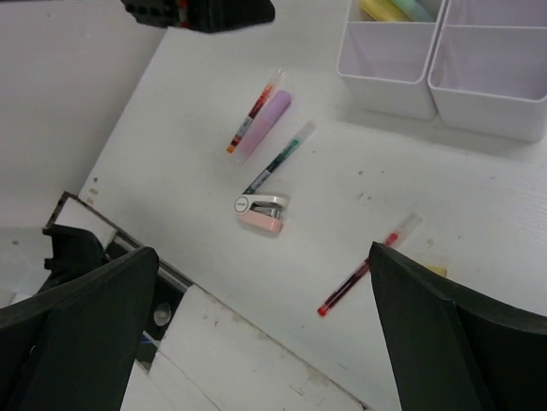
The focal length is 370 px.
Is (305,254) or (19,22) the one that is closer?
(305,254)

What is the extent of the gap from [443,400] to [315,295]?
0.313 meters

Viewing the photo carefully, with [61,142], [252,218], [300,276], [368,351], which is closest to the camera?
[368,351]

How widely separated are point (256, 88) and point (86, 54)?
0.367m

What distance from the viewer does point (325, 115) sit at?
46.4 cm

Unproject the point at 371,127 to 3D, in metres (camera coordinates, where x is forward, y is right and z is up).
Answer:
(0.424, 0.112, 0.089)

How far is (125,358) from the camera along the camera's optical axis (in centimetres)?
11.8

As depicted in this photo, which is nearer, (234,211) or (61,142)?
(234,211)

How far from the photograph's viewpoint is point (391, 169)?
395 millimetres

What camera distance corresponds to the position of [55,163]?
0.707 metres

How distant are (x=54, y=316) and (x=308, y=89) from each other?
45.8 cm

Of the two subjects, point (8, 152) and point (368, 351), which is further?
point (8, 152)

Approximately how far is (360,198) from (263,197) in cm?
11.3

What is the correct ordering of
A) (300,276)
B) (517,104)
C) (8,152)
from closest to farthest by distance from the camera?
1. (517,104)
2. (300,276)
3. (8,152)

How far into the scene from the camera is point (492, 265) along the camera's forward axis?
0.317 m

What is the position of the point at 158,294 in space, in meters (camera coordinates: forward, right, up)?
(0.512, -0.159, -0.123)

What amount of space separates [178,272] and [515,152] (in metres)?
0.418

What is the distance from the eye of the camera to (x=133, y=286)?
12.5 centimetres

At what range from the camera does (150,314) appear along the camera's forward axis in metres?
0.507

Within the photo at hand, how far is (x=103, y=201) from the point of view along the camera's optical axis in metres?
0.662

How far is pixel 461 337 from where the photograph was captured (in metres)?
0.076

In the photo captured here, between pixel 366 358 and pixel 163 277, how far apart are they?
0.300 metres

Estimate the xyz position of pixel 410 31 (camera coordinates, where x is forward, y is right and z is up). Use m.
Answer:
(0.342, 0.127, 0.162)
